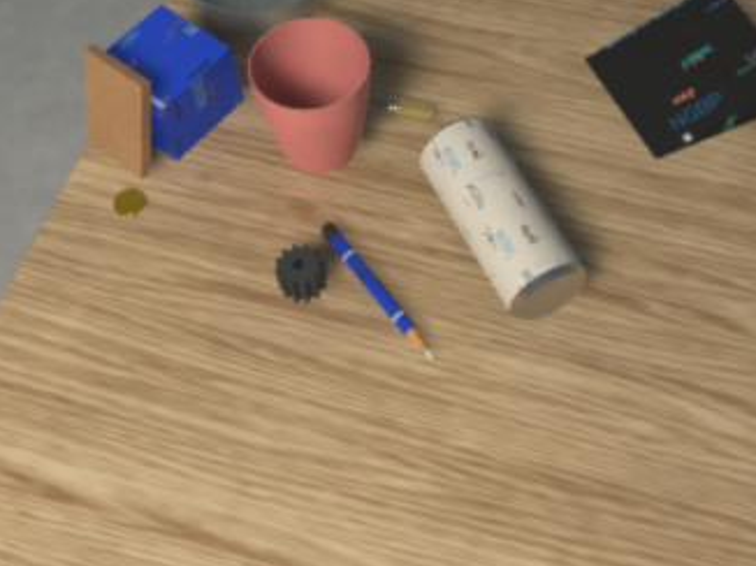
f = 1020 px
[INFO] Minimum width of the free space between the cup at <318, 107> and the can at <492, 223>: 4.5 centimetres
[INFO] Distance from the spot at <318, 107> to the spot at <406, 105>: 6.3 centimetres
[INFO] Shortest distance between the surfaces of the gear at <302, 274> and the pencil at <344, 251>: 1.4 centimetres
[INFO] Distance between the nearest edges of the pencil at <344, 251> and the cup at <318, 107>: 4.4 centimetres
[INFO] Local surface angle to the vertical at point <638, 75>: 73°
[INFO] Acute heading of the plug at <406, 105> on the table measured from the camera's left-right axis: 17°
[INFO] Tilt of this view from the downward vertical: 31°
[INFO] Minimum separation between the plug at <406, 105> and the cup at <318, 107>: 2.6 centimetres
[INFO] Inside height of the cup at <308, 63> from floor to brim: 7.2 centimetres
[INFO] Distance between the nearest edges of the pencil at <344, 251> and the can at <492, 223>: 5.4 centimetres
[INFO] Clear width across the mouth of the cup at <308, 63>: 7.6 centimetres
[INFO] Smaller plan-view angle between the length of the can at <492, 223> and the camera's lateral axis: 65°
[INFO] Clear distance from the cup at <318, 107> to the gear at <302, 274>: 6.7 centimetres
